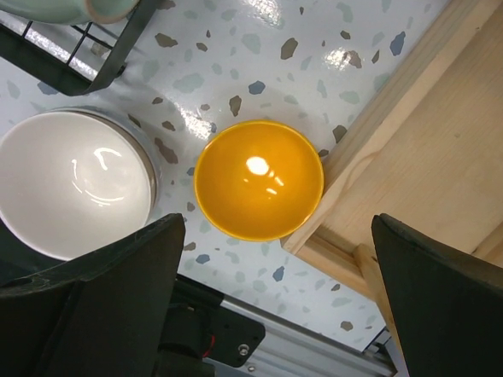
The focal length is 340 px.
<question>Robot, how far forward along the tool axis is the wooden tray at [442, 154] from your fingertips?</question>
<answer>~16 cm</answer>
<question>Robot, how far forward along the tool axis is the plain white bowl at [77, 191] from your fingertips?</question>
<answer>~10 cm</answer>
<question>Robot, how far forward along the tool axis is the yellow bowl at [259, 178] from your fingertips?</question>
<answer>~12 cm</answer>
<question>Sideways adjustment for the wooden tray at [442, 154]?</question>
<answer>right: 17 cm</answer>
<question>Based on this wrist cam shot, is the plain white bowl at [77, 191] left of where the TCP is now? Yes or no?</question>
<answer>yes</answer>
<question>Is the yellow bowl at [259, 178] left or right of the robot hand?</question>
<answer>left</answer>
